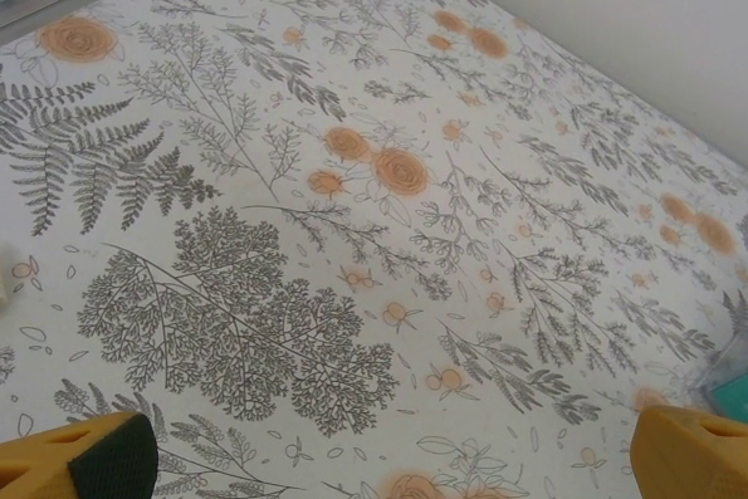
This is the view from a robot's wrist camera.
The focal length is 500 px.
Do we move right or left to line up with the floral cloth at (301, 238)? The floral cloth at (301, 238) is positioned to the gripper's left.
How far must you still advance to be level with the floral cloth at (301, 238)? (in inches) Projected onto the approach axis, the distance from the fingertips to the floral cloth at (301, 238) comes to 7.5 inches.
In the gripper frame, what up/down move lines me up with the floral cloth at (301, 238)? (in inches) For the arm to point straight at the floral cloth at (301, 238), its up/down shift in the end effector's frame is 1.7 inches down.
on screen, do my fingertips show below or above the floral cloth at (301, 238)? In the picture, the fingertips are below the floral cloth at (301, 238).
